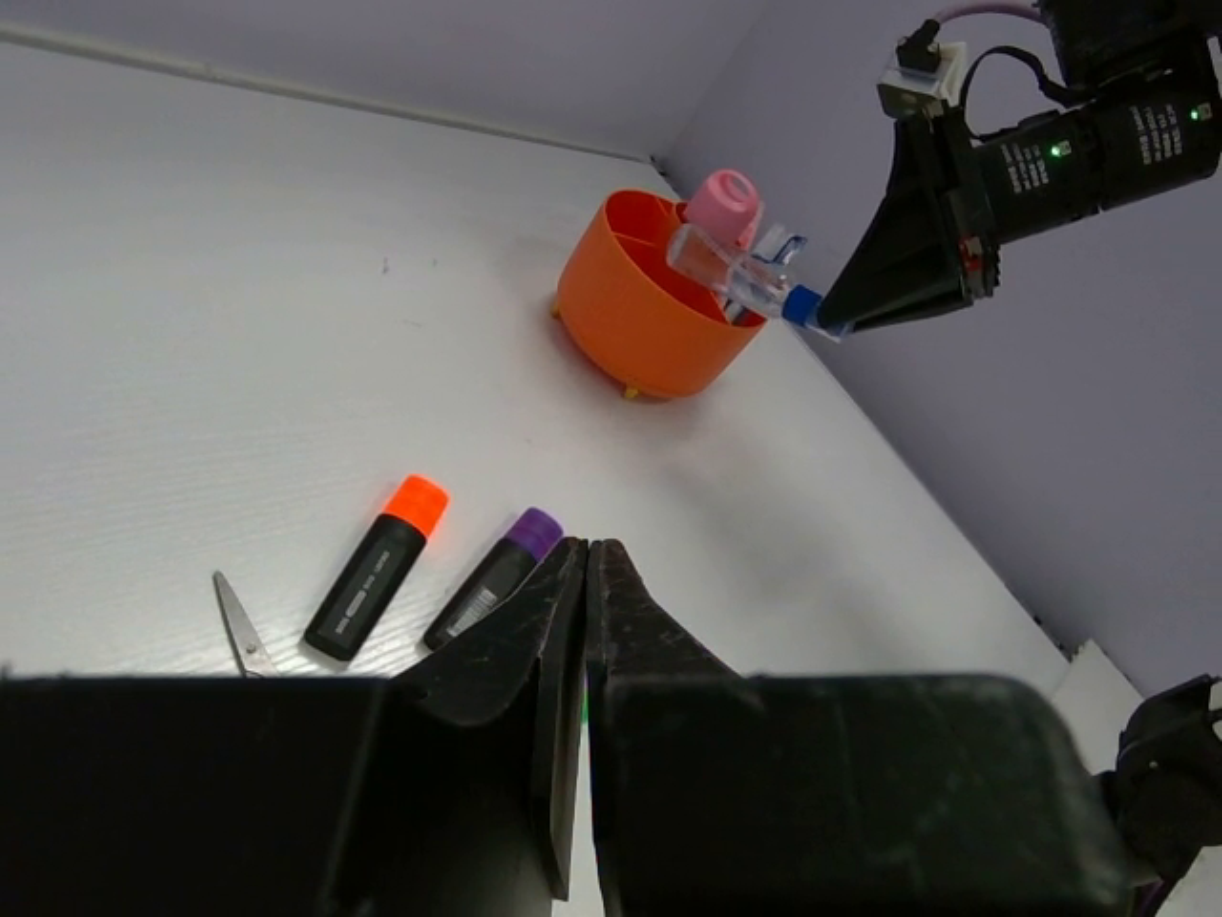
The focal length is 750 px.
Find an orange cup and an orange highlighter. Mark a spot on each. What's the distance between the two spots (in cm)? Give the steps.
Orange cup: pixel (652, 325), depth ≈ 51.7 cm
Orange highlighter: pixel (375, 572), depth ≈ 34.1 cm
Offset in the image plane ≈ 19.9 cm
Depth offset = 51.7 - 34.1 = 17.6 cm
Straight-line distance = sqrt(offset in the image plane^2 + depth offset^2) = sqrt(19.9^2 + 17.6^2) = 26.6 cm
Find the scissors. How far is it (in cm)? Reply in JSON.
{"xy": [243, 639], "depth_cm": 30.4}
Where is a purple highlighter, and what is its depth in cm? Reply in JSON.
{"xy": [531, 535], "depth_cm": 40.4}
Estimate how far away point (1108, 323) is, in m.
0.672
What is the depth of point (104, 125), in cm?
44.8
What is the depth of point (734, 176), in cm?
51.1
